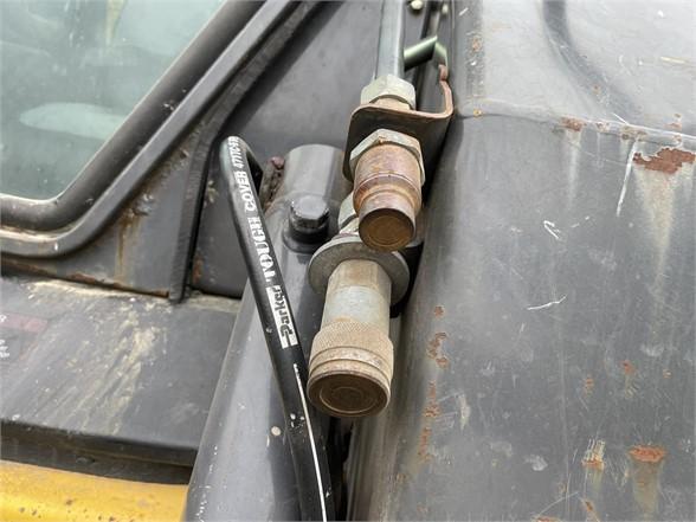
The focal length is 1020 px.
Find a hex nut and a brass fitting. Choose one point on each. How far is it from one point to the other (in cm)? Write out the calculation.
Hex nut: pixel (384, 140), depth ≈ 54.3 cm
Brass fitting: pixel (353, 342), depth ≈ 49.5 cm
Difference across the image ≈ 10.6 cm
Depth difference = 54.3 − 49.5 = 4.8 cm
Distance = √(difference across the image² + depth difference²) = √(10.6² + 4.8²) = 11.6 cm
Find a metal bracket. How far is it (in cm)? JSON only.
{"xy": [404, 124], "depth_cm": 56.5}
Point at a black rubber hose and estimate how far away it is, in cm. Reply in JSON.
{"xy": [277, 332], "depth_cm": 56.2}
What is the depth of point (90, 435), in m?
0.71
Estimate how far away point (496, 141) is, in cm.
55.9
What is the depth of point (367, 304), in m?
0.53
